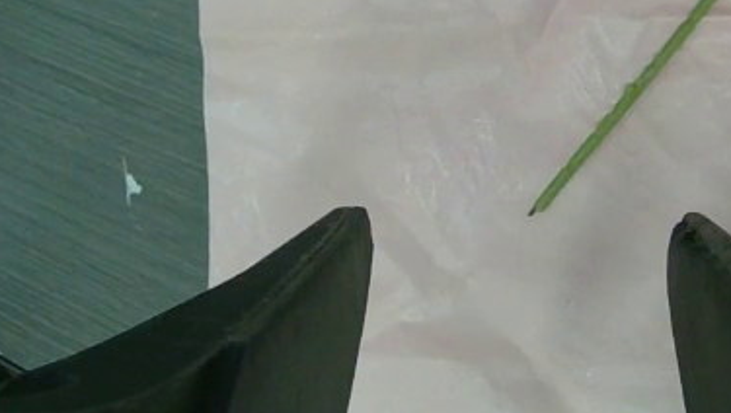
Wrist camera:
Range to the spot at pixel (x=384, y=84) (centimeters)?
36.0 centimeters.

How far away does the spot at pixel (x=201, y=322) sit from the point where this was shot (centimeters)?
10.0 centimeters.

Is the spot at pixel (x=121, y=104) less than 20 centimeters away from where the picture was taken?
No.

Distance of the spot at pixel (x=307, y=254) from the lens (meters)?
0.123 meters.

